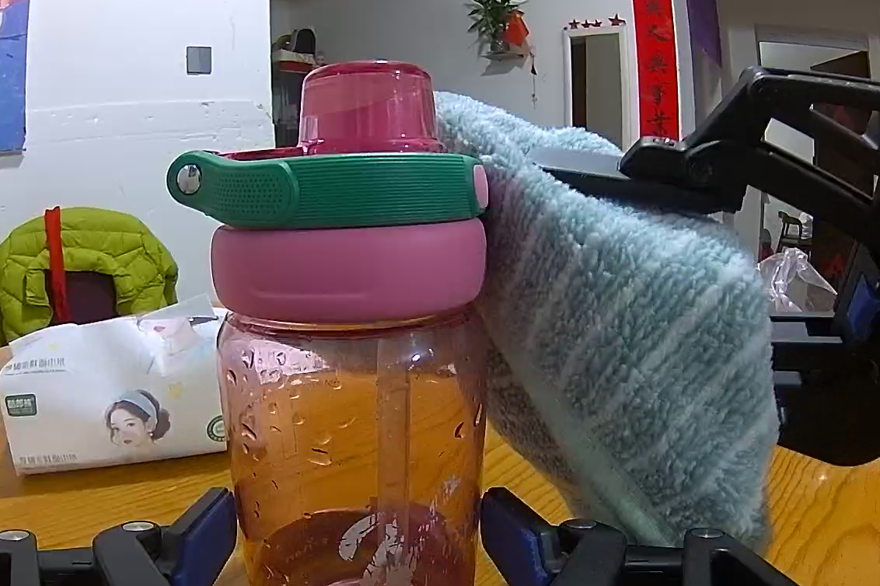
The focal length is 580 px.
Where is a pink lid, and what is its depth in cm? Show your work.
Location: (401, 272)
Opposite edges: (347, 228), (350, 323)
Size in pixels = √((350 − 347)² + (323 − 228)²) = 95 px
Physical size ≈ 1.6 cm
Depth = focal length × physical size ÷ size in pixels = 580 × 1.6 ÷ 95 = 9.8 cm
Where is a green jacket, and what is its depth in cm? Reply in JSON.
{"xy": [112, 243], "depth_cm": 132.8}
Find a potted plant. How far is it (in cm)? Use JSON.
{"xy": [492, 8], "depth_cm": 257.7}
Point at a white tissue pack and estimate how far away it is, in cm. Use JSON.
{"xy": [129, 388], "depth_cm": 32.4}
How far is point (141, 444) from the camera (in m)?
0.323
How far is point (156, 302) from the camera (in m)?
1.414
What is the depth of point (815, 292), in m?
0.332
